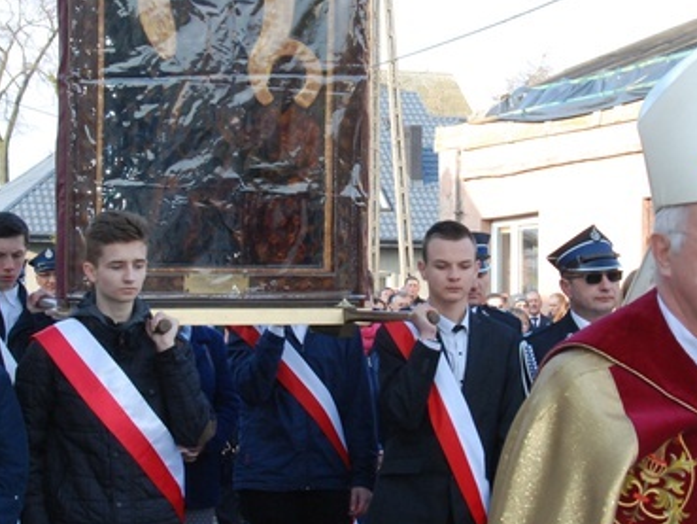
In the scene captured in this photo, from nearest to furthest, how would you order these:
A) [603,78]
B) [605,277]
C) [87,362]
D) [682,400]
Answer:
1. [682,400]
2. [87,362]
3. [605,277]
4. [603,78]

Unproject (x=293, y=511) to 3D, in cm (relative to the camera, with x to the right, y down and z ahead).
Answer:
(-24, 108, 670)

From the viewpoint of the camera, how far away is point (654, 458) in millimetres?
3035

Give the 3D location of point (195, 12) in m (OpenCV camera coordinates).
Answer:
(-0.59, -0.96, 5.98)

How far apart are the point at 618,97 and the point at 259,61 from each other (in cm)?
1402

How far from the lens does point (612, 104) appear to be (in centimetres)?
1949

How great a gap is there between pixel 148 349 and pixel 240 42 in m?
1.31

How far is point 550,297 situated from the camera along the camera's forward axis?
1762 centimetres

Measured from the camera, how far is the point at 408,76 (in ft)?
198

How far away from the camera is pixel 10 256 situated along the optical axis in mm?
7249

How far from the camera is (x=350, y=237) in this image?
6.16 meters

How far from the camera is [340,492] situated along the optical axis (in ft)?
22.1

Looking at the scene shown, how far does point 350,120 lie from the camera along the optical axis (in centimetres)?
614

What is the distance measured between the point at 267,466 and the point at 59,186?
1.57 m

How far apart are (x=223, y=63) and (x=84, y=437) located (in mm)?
1574

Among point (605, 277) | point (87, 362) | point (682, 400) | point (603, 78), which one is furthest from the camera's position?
point (603, 78)

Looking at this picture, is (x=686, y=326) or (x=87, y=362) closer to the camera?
(x=686, y=326)

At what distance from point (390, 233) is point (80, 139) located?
3649 centimetres

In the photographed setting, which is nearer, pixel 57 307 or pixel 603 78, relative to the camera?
pixel 57 307

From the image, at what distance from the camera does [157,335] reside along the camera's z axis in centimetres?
540

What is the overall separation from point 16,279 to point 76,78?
5.92 feet

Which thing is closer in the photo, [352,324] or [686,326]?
[686,326]

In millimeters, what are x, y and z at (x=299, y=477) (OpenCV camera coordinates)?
(-210, 920, 6630)
